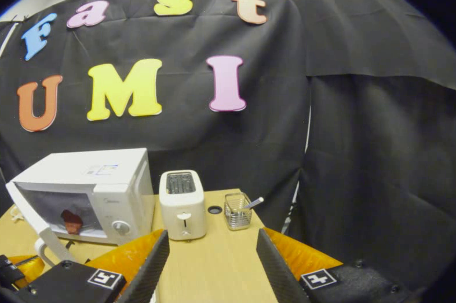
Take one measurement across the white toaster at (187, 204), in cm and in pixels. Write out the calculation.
Actual size ≈ 11.5 cm
Edges: (160, 207), (204, 203)
Size in pixels = √((204 − 160)² + (207 − 203)²) = 44 px
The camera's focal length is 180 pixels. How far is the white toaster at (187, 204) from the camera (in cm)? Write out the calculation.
Distance = focal length × actual size / size in pixels = 180 × 11.5 / 44 = 47.0 cm
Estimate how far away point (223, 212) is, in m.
0.637
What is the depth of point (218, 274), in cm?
37.2
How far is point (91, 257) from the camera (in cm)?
38.2
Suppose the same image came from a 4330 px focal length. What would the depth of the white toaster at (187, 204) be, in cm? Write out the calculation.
Distance = focal length × actual size / size in pixels = 4330 × 11.5 / 44 = 1131.7 cm
